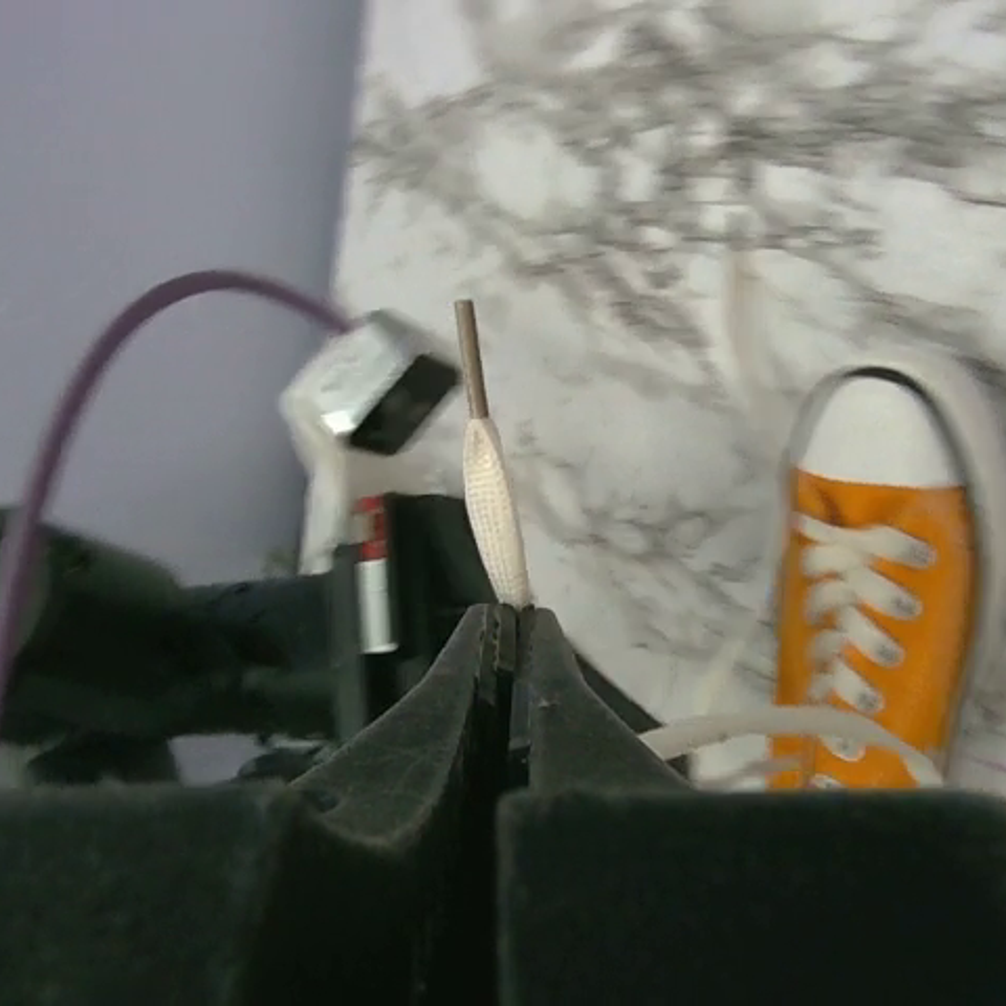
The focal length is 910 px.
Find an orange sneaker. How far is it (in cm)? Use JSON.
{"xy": [908, 535], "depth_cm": 29.4}
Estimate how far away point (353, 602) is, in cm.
28.4
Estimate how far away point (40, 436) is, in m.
0.645
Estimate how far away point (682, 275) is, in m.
0.420
